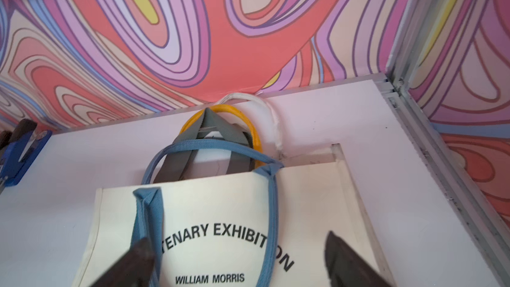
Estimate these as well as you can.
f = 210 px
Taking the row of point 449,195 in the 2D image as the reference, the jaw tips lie below it.
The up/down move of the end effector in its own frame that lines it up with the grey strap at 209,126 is 8 cm down.
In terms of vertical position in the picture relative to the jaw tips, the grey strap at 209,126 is further up.
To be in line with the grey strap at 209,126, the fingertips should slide 7 cm to the left.
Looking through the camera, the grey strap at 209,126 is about 39 cm away.
